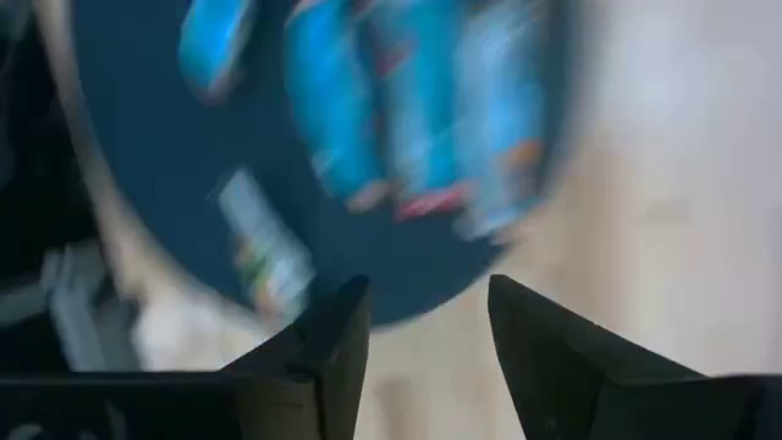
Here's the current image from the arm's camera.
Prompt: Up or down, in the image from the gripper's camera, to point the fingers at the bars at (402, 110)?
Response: up

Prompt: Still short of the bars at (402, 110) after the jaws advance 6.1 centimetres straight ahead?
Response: yep

